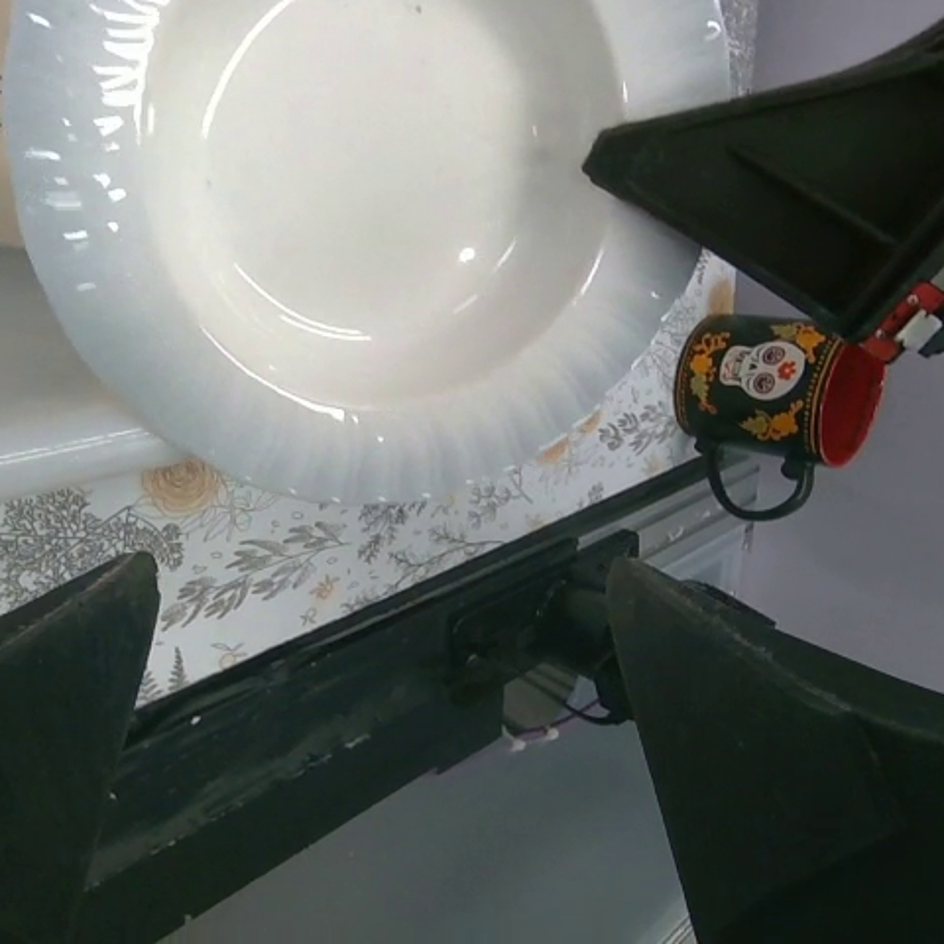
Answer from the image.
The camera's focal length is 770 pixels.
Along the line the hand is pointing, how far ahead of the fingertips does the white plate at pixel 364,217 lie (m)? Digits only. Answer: 0.110
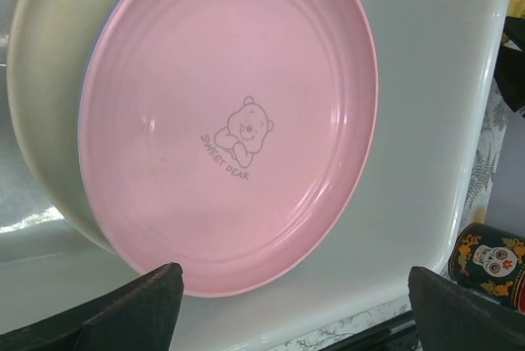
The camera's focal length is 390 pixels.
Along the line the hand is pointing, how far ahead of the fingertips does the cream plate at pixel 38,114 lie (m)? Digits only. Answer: 0.066
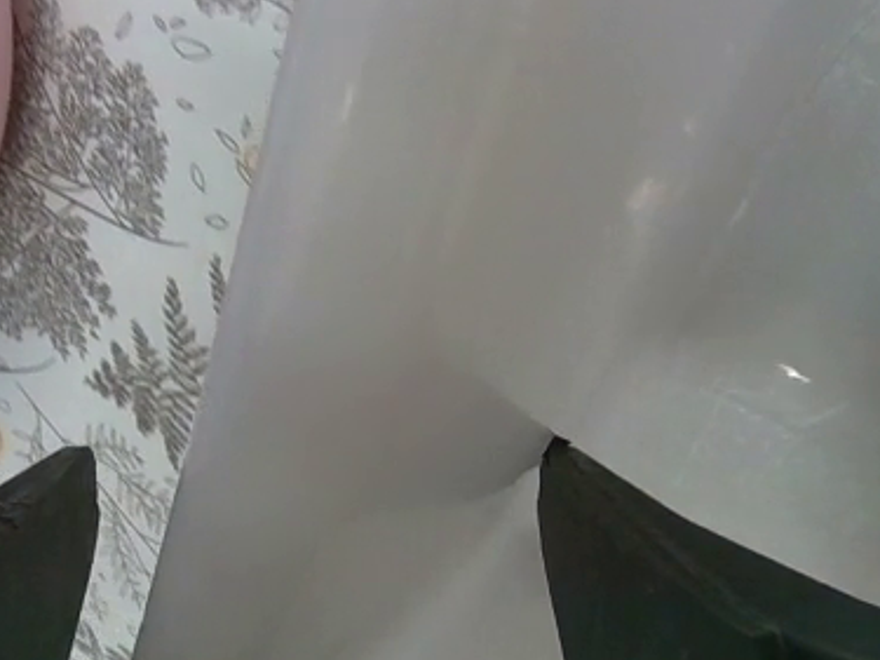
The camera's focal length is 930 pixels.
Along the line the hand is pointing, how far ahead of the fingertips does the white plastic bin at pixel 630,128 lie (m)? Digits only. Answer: 0.050
